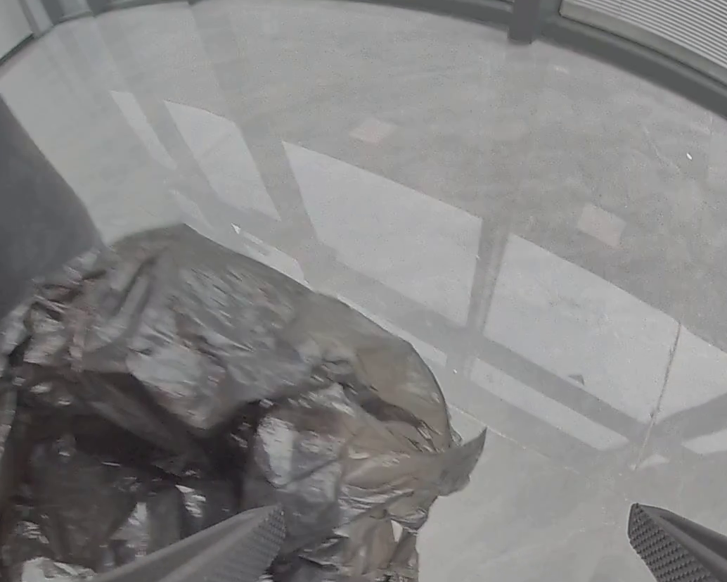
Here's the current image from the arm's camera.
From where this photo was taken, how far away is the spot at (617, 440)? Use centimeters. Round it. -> 29 centimeters
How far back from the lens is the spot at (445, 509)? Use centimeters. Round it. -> 30 centimeters
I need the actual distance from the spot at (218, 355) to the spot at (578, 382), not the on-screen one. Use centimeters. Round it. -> 36 centimeters
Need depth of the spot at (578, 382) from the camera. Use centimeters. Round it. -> 33 centimeters
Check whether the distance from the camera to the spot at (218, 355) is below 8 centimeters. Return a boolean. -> false
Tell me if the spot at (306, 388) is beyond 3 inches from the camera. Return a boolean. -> true
